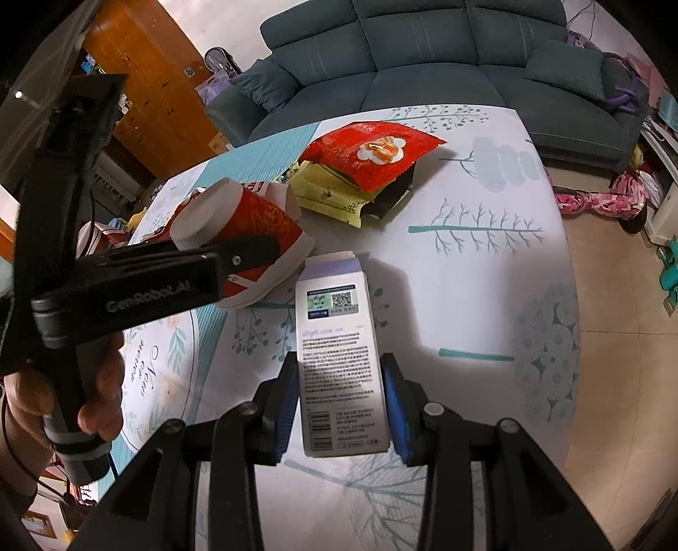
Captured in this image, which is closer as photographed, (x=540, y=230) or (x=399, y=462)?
(x=399, y=462)

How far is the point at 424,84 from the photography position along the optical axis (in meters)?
0.793

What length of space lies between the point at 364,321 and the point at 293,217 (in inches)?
4.05

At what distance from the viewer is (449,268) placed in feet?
0.490

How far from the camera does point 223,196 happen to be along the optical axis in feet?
0.408

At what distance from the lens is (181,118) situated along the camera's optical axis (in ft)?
5.001

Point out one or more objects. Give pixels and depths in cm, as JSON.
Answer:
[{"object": "table", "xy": [487, 211], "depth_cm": 15.5}, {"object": "cup", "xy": [265, 218], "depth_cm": 14.0}]

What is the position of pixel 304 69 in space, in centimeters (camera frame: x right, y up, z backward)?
(-20.4, 128.1, -107.5)

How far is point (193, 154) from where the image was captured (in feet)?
6.353

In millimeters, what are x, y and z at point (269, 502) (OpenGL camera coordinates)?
(-46, -136, -122)

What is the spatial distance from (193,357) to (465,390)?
20.8cm

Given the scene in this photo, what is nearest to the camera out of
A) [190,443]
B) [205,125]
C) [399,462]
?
[190,443]

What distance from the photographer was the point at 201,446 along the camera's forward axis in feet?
0.202

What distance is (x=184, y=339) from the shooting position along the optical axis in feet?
0.683

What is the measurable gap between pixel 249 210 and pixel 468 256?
134mm

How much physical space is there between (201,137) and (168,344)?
231.1 cm

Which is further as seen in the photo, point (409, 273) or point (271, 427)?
point (409, 273)

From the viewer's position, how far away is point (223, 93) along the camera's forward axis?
0.935 m
